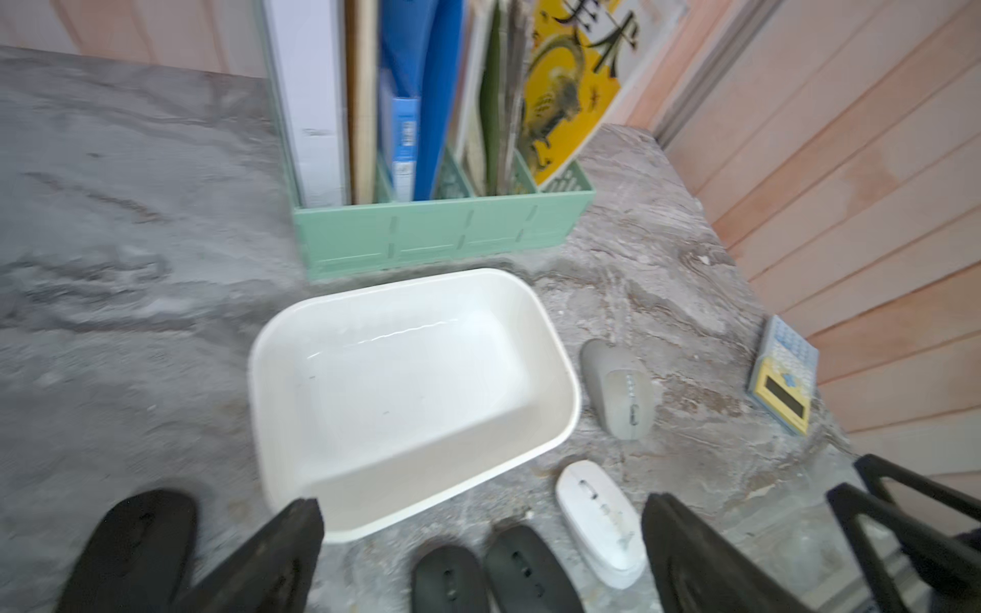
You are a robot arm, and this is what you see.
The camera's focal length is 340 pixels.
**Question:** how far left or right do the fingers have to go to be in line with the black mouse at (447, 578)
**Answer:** I'd say 25 mm to the left.

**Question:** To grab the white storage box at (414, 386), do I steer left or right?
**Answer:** Left, I think.

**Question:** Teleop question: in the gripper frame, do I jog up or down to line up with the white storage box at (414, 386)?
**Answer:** It's down.

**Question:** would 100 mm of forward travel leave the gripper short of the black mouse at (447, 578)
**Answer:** No

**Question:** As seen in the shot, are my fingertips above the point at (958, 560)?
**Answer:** Yes.

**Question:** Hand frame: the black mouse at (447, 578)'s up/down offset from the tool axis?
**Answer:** Around 188 mm down, I think.

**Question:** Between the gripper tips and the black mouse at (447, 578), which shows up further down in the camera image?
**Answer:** The black mouse at (447, 578) is further down in the camera image.

